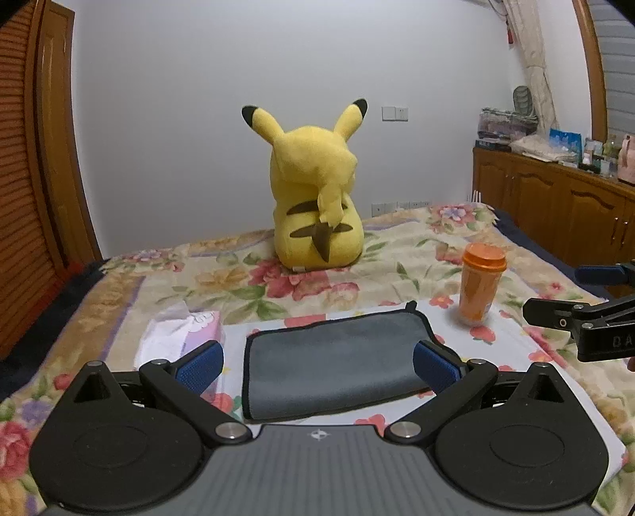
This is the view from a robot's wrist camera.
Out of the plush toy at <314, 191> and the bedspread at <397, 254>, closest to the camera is the plush toy.
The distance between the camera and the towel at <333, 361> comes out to 0.423 metres.
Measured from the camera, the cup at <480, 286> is 0.442 metres away.
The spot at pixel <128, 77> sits 1.158 metres from the camera.
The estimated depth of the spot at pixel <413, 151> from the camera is 1.690 metres.
